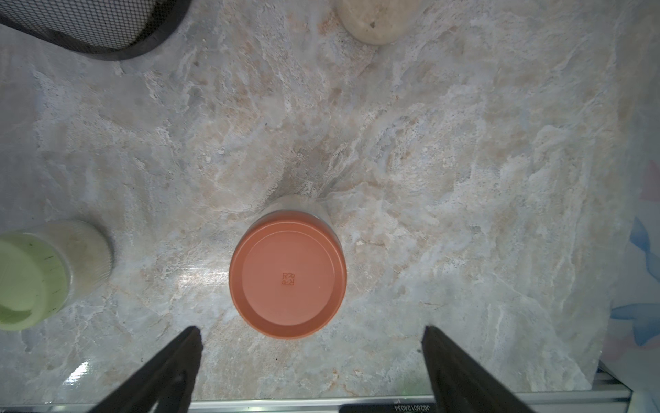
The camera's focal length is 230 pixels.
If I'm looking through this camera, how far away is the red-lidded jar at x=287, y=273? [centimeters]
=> About 14.9 centimeters.
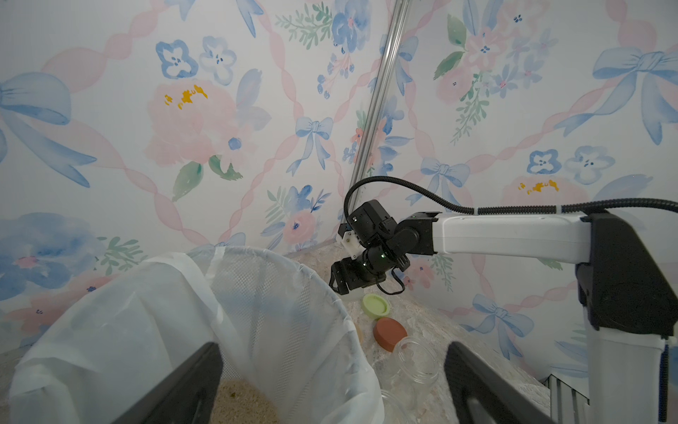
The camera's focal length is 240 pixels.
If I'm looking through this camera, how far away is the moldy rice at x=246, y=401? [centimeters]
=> About 36.3 centimeters.
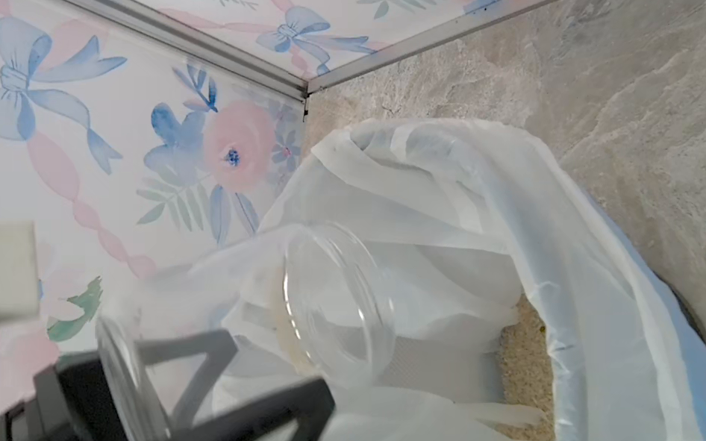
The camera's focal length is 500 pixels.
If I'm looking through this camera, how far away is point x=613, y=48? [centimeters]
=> About 45.5 centimeters.
